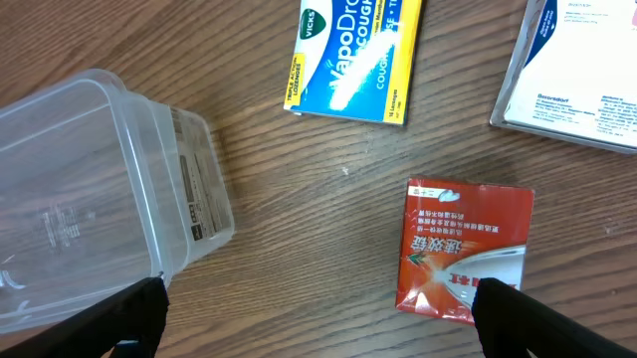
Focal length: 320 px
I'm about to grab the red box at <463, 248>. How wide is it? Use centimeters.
About 6.9 cm, judging by the image.
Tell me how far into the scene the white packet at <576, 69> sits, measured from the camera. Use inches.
Roughly 6.6 in from the viewpoint.
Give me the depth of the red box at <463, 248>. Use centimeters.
The red box at <463, 248> sits about 19.6 cm away.
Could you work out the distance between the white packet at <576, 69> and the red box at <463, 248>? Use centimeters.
Just about 11.4 cm.
